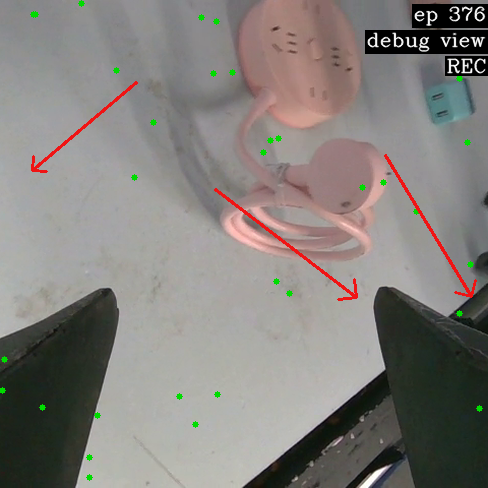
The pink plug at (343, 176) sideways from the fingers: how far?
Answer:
right: 2 inches
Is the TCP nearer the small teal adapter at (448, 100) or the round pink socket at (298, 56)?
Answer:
the round pink socket
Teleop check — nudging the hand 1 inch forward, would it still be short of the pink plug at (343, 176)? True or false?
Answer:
true
